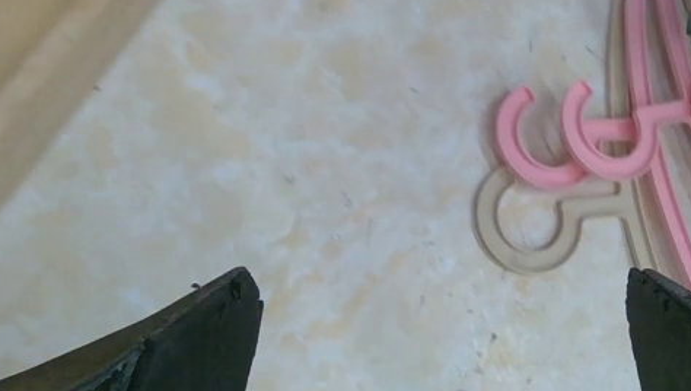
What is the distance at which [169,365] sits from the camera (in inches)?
4.17

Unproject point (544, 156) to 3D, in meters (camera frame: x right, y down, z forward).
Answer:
(0.143, -0.028, 0.439)

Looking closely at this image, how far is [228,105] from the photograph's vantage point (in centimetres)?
41.2

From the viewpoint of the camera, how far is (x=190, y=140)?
1.323 ft

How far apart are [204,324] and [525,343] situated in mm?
329

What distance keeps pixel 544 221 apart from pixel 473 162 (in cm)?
6.5

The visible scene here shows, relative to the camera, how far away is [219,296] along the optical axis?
0.423ft

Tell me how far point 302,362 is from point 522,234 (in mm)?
169

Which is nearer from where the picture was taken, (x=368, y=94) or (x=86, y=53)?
(x=86, y=53)

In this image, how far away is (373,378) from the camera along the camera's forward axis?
1.274ft

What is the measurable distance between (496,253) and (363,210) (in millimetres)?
93

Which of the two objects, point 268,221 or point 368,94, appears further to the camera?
point 368,94

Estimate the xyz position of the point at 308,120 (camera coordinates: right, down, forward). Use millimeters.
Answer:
(-22, -49, 418)

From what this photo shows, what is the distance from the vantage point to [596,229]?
0.432 meters

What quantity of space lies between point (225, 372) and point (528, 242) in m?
0.328

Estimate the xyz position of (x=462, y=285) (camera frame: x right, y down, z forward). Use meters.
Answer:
(0.078, 0.059, 0.409)

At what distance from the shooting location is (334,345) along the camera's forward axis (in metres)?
0.389

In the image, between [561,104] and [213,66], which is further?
[561,104]

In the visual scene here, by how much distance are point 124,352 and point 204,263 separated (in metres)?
0.293

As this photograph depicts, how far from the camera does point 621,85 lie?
1.504ft

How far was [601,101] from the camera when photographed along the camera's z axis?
0.456 metres

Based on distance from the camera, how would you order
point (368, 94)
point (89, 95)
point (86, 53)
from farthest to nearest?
point (368, 94) > point (89, 95) > point (86, 53)

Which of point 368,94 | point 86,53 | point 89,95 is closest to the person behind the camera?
point 86,53
